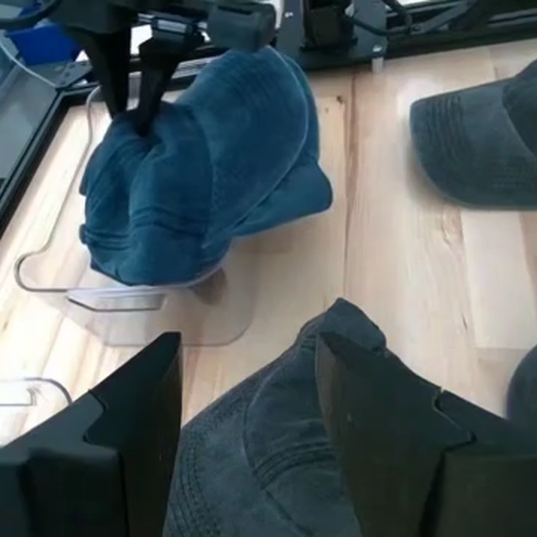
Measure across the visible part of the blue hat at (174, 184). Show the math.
Real size ~ 20.2 cm
Edge pixels: (80, 236), (315, 109)
Size in pixels = sqrt((315 - 80)**2 + (236 - 109)**2) = 267 px
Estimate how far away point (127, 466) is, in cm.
6.1
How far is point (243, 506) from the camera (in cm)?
28.1
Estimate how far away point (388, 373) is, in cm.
8.1
